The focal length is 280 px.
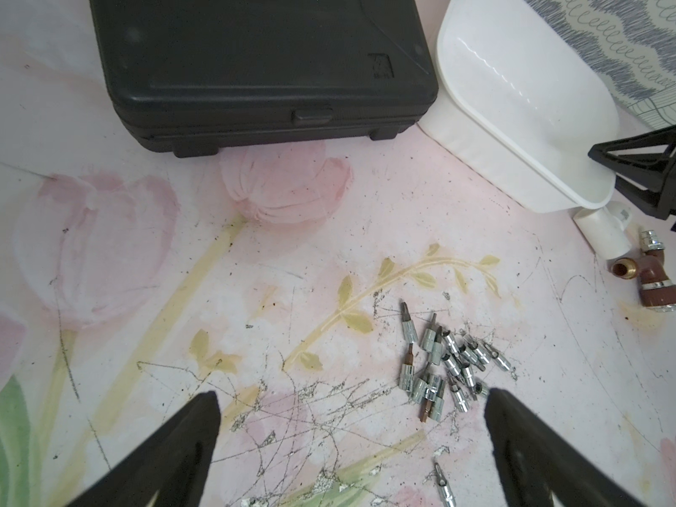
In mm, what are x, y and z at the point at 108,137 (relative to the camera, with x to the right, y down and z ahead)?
(-159, -76, 205)

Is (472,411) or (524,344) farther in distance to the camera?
(524,344)

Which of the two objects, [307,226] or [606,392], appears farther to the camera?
[606,392]

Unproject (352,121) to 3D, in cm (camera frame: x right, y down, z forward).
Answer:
(1.2, -9.9, 22.5)

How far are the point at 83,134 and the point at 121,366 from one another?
0.15 meters

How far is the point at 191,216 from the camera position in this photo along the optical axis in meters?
0.21

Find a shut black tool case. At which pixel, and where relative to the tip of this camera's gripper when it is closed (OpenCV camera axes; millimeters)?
(260, 66), offset (-54, -159, 84)

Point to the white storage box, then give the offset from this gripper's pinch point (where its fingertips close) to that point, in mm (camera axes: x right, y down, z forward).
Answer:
[478, 131], offset (126, -155, 160)

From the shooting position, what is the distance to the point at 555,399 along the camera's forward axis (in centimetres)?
30.3

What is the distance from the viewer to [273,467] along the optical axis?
0.686ft

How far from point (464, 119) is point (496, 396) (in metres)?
0.23

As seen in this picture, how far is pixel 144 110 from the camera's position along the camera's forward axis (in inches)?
6.38

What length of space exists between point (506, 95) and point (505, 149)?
0.476 feet

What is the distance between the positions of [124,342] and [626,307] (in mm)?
553

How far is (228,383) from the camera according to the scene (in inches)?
8.17

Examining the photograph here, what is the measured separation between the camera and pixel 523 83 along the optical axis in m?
0.35

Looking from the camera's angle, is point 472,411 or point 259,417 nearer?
point 259,417

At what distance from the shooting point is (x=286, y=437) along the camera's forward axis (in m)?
0.21

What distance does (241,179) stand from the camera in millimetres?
231
